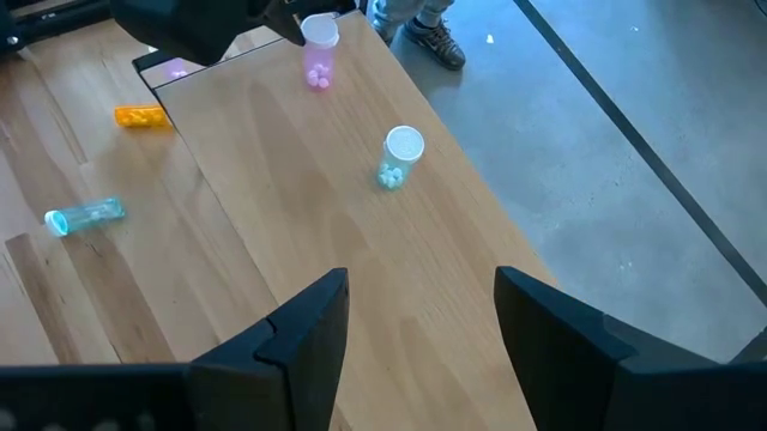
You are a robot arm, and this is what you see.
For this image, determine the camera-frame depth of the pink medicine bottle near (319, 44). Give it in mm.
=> 287 mm
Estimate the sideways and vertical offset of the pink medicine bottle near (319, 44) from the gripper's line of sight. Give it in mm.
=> left: 65 mm / up: 74 mm
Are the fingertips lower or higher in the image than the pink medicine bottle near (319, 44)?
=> lower
